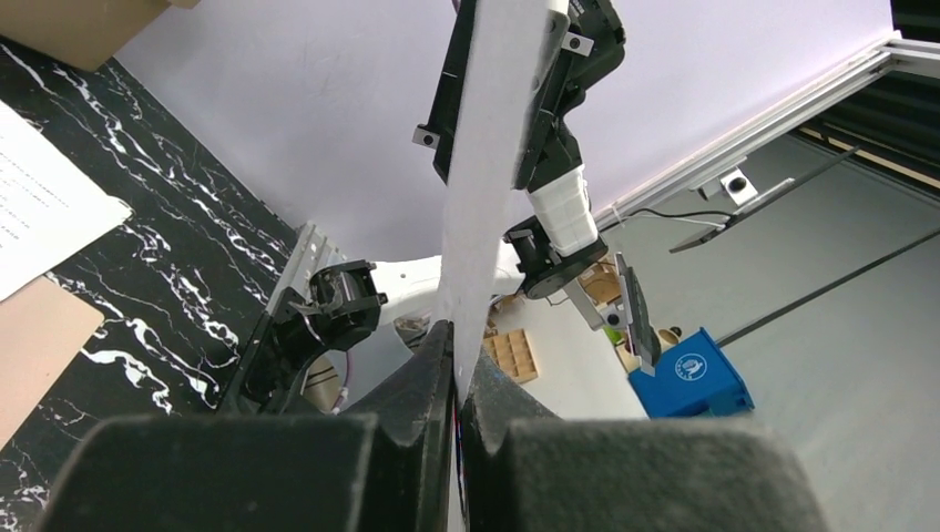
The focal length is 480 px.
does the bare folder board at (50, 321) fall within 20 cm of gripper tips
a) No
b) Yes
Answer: a) No
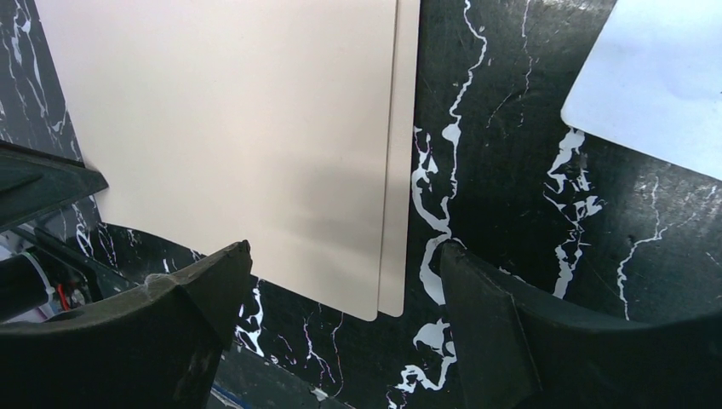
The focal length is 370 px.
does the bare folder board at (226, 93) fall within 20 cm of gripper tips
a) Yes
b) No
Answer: a) Yes
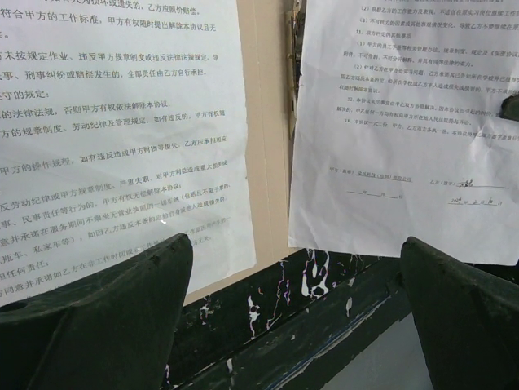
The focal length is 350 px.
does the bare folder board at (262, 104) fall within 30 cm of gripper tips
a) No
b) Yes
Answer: b) Yes
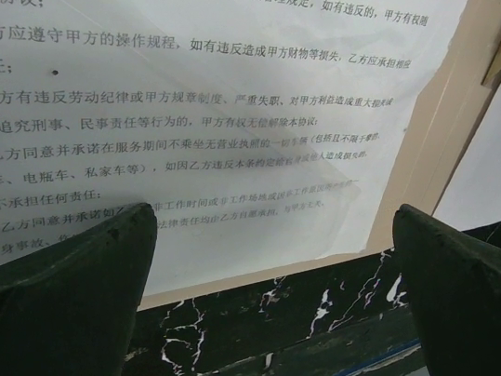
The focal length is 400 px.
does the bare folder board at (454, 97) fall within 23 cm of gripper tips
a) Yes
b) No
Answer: a) Yes
